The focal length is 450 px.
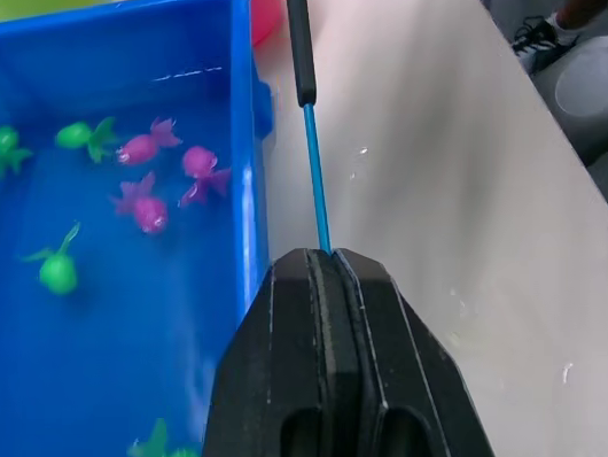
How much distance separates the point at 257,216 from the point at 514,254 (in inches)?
5.95

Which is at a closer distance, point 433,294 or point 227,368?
point 227,368

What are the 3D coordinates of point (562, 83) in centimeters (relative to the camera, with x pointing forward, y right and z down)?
(39.0, 22.6, -12.7)

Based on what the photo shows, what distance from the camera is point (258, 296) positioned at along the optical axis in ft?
0.231

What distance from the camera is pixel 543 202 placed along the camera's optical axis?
0.264m

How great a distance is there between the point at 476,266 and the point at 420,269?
3.1cm

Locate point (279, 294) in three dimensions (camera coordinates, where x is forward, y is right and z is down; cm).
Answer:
(6.9, -0.4, 1.0)

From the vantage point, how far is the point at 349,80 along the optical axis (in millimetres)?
334

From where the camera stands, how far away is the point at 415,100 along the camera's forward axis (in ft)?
1.041

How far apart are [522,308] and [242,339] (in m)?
0.216

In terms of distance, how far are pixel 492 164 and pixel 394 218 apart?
7.3cm

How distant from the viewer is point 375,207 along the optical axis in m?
0.280

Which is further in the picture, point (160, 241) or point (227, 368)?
point (160, 241)

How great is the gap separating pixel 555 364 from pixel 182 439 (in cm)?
18.5

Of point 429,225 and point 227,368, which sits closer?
point 227,368

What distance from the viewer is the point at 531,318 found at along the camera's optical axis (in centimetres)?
23.4

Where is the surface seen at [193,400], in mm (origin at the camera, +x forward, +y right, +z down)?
(212, -53, 82)

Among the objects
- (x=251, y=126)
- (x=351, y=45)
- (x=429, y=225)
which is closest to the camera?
(x=251, y=126)

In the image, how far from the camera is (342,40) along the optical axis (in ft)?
1.167

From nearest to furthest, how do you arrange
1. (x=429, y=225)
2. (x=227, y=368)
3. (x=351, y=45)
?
(x=227, y=368) → (x=429, y=225) → (x=351, y=45)

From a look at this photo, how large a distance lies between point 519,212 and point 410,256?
71mm

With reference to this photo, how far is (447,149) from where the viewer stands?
0.293 m

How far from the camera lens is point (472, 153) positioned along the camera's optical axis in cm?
28.9
